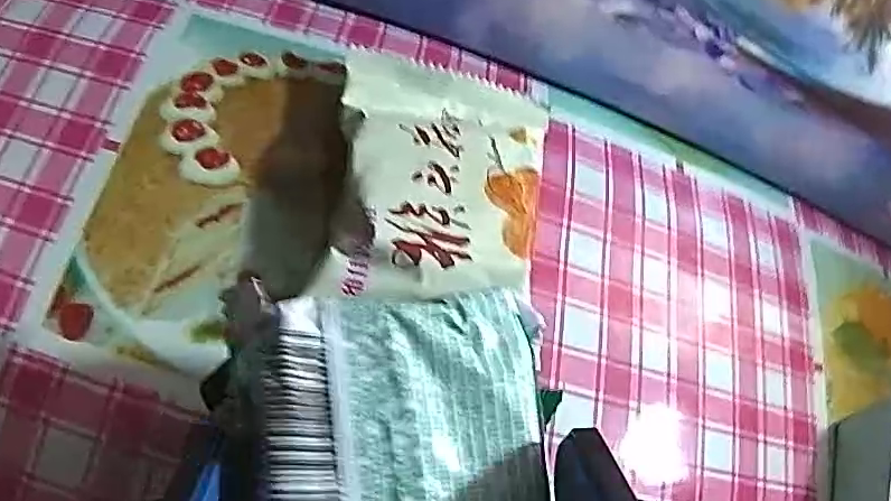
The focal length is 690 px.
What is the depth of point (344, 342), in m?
0.12
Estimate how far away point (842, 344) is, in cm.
22.6
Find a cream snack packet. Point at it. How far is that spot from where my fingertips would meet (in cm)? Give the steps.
Where the fingertips would meet: at (392, 445), depth ≈ 13.1 cm
Cream snack packet: at (442, 182), depth ≈ 18.0 cm
Forward = object depth - fingertip depth = 18.0 - 13.1 = 4.9 cm
Right of the fingertips ≈ 1.3 cm
Down from the fingertips ≈ -5.7 cm
Distance = √(forward² + right² + down²) = √(4.9² + 1.3² + (-5.7)²) = 7.6 cm
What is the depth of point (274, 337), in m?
0.12
